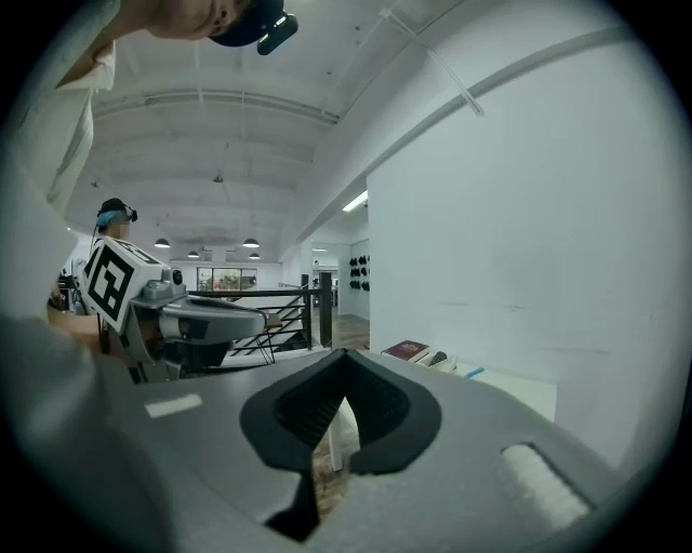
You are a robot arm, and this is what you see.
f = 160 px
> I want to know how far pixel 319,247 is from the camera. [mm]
Approximately 4778 mm.
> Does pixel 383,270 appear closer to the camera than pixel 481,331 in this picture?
No.
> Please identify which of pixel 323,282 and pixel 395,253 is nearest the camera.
Pixel 395,253.
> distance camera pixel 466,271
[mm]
Approximately 648 mm.
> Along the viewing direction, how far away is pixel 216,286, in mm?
Approximately 4696 mm.
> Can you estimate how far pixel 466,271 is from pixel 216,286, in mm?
Approximately 6444 mm.
